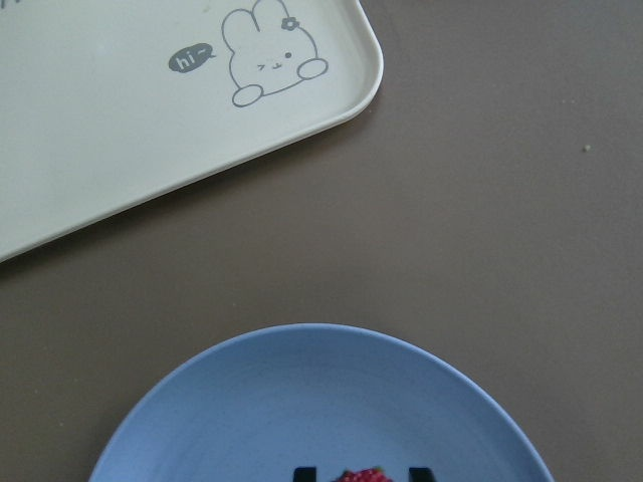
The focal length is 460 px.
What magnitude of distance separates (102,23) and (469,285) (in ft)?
0.89

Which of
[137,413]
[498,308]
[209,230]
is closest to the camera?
[137,413]

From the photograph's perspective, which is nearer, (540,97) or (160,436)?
(160,436)

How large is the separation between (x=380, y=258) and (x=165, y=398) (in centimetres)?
12.7

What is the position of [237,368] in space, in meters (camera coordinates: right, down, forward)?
(-0.041, 0.062, 0.224)

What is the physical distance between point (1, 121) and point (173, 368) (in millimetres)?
188

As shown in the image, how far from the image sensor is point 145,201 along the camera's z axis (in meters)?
0.26

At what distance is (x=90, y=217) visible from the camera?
258 millimetres

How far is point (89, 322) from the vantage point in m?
0.26

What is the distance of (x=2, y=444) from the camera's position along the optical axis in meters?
0.25

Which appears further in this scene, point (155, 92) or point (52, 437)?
point (155, 92)

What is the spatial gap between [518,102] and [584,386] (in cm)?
15.1

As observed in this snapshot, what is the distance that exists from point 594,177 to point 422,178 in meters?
0.09

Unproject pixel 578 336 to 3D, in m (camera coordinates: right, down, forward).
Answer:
(0.127, 0.048, 0.231)

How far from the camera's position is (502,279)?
23.9cm

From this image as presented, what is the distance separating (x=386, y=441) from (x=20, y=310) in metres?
0.21

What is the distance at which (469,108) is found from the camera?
25.8cm

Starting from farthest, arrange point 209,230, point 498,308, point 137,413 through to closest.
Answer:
point 209,230 > point 498,308 > point 137,413

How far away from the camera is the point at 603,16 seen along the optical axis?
0.854ft

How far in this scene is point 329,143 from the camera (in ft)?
0.86

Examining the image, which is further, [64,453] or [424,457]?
[64,453]

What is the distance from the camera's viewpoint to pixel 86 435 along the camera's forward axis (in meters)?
0.25

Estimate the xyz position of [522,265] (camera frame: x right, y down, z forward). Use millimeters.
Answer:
(103, 13, 240)
